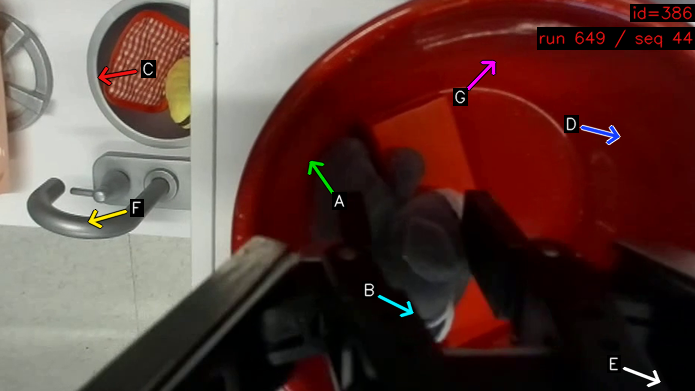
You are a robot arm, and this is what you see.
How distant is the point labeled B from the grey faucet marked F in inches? 16.9 inches
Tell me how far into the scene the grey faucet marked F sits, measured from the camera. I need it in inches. 18.2 inches
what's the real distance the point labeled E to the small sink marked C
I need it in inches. 23.2 inches
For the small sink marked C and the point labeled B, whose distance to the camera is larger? the small sink marked C
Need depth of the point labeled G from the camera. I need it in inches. 7.3 inches
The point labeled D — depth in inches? 7.5 inches
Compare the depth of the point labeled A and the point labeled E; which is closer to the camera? the point labeled E
